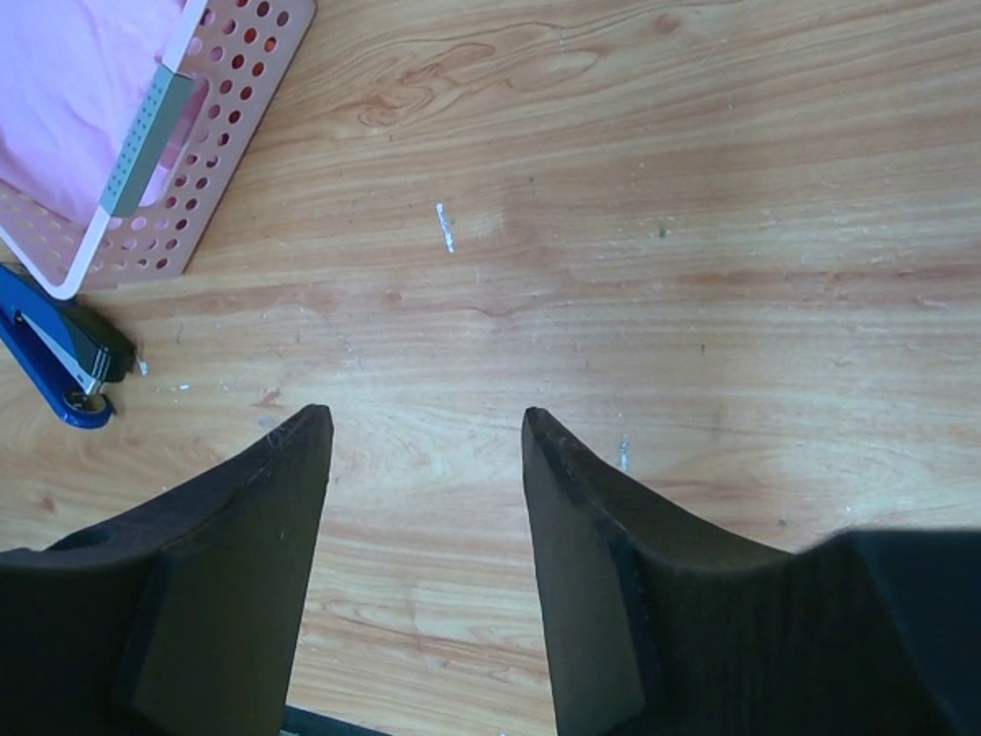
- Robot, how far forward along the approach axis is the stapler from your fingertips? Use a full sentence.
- Only counting the approach direction, the stapler is forward of the fingertip plane by 0.20 meters.
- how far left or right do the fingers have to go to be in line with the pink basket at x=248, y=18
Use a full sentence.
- The left-right offset of the pink basket with respect to the end effector is 0.10 meters to the left.
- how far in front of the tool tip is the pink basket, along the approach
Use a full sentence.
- Counting only the direction the gripper points, the pink basket is ahead of the jaw tips by 0.24 meters.
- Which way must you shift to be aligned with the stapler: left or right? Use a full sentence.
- The side of the gripper that the stapler is on is the left.
